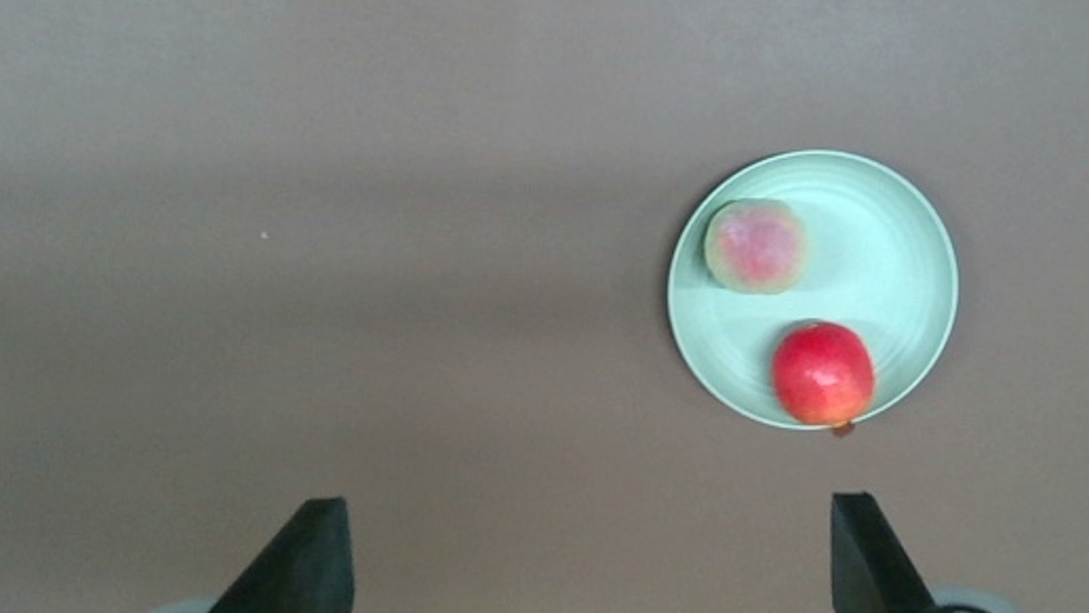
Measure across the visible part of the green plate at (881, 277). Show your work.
Real size ~ 22.6 cm
Edge pixels: (668, 289), (957, 289)
Apparent size = 957 - 668 = 289 px
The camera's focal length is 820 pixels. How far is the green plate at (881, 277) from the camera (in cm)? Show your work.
Distance = focal length * real size / apparent size = 820 * 22.6 / 289 = 64.1 cm
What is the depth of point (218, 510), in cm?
71.4
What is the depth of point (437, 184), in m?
0.660
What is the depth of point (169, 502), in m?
0.714
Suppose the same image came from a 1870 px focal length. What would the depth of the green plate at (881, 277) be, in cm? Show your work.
Distance = focal length * real size / apparent size = 1870 * 22.6 / 289 = 146.2 cm
